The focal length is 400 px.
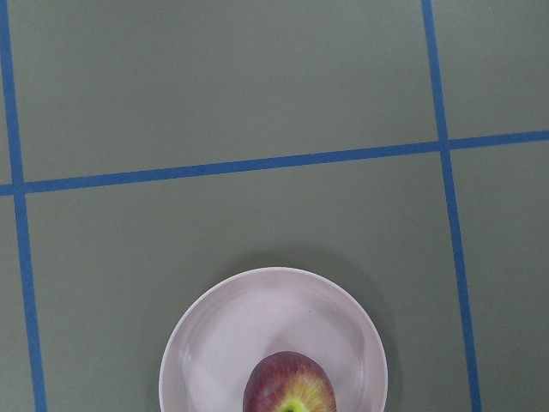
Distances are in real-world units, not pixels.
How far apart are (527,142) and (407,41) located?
0.523ft

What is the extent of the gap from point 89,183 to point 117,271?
0.086 meters

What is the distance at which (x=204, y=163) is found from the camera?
0.378m

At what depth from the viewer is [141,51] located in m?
0.376

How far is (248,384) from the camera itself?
328 mm

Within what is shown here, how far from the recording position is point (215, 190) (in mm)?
377

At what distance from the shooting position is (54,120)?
1.207 ft

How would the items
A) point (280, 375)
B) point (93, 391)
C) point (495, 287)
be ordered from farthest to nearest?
point (495, 287) → point (93, 391) → point (280, 375)

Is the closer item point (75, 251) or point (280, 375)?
point (280, 375)

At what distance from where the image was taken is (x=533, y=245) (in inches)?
15.77

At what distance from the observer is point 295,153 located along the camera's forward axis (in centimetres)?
38.5

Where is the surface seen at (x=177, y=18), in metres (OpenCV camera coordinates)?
(-0.093, -0.181, 0.380)

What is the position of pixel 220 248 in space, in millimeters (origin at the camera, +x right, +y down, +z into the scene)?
(-51, 38, 376)

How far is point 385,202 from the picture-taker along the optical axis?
390mm

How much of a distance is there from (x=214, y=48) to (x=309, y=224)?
192mm

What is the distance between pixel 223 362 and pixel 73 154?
23.8 cm

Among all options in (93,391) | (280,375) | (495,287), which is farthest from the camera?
(495,287)

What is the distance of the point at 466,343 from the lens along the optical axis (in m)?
0.392

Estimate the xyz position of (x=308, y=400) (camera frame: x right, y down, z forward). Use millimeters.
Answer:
(26, 146, 302)

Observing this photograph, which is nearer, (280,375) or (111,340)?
(280,375)

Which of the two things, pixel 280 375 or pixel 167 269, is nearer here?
pixel 280 375

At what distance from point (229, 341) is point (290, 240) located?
4.28 inches

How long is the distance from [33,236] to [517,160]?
0.474 meters
